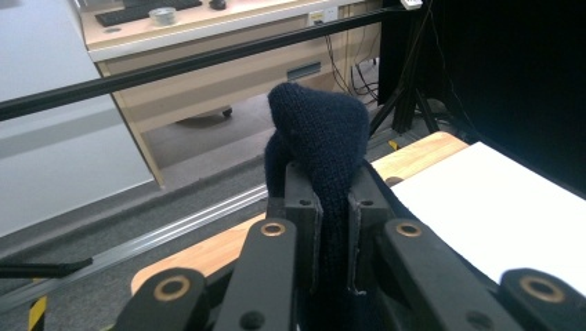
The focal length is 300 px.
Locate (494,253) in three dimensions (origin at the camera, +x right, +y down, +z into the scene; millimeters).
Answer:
(339, 149, 499)

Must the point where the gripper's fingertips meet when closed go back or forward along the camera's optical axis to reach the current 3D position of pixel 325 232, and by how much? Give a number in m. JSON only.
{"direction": "back", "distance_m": 0.023}

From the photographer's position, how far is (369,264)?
83 millimetres

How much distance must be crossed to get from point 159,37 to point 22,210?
36.65 inches

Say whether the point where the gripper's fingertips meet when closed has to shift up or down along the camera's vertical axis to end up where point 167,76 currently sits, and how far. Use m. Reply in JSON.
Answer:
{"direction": "up", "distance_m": 0.286}

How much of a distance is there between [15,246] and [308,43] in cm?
162.2

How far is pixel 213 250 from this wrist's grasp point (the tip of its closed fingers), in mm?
497

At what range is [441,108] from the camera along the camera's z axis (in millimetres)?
1677

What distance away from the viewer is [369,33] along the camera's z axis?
1692 mm

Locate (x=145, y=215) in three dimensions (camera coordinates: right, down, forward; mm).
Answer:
(-688, 241, 1401)

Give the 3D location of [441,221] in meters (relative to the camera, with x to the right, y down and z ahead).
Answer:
(0.277, 0.106, 0.553)

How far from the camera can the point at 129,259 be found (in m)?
1.233

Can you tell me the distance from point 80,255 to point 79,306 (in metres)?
0.237

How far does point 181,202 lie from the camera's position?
1453 mm

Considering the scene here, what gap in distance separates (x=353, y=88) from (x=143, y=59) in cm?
128.5

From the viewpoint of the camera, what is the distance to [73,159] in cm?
124.2

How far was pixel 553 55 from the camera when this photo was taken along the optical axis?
0.946 m

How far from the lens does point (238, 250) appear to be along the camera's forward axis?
21.86 inches

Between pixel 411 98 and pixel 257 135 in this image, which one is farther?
pixel 257 135

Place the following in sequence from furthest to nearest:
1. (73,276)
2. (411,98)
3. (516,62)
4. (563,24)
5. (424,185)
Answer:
1. (411,98)
2. (73,276)
3. (516,62)
4. (563,24)
5. (424,185)

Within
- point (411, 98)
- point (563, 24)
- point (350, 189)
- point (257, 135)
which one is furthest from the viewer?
point (257, 135)

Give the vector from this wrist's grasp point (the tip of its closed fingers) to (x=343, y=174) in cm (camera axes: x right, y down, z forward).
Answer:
(0.5, -0.4, -1.8)

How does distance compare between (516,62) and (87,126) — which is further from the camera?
(87,126)

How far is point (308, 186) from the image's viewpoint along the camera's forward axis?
0.093m

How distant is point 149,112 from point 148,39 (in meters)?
0.338

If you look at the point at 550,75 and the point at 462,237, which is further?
the point at 550,75

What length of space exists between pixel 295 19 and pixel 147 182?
1.069 meters
